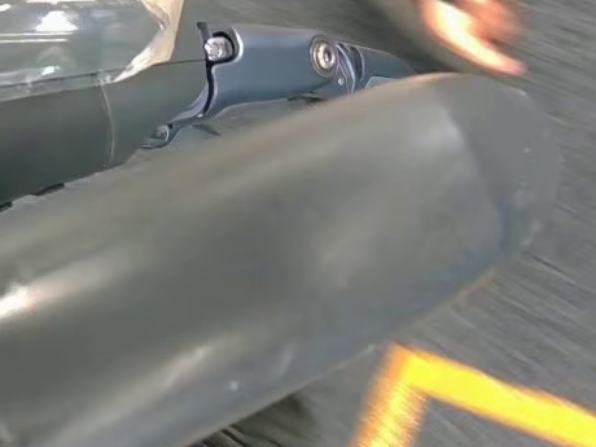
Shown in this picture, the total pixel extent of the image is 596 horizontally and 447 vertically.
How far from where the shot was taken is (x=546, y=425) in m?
0.710

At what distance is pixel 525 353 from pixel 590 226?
181mm

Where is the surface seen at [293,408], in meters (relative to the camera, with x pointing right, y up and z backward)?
(-0.006, -0.255, -0.758)

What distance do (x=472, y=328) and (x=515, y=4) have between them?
0.419m

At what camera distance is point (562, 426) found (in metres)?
0.707

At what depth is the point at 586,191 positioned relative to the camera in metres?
0.712

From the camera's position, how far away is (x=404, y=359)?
0.740 meters

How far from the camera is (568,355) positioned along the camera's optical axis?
2.327 ft

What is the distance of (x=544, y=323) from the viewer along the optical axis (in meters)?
0.715

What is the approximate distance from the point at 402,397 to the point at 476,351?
0.114 meters

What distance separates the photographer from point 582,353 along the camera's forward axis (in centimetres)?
70.7

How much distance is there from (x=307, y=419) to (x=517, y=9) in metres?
0.602

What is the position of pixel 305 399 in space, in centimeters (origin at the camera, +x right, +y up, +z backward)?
(1.0, -24.2, -75.6)

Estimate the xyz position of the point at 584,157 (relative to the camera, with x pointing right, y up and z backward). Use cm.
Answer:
(36.2, 8.3, -71.3)

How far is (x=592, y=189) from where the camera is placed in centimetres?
71.0

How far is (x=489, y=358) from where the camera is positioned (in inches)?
28.52

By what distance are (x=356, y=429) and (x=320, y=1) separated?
0.576m

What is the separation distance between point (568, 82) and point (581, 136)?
7.1cm
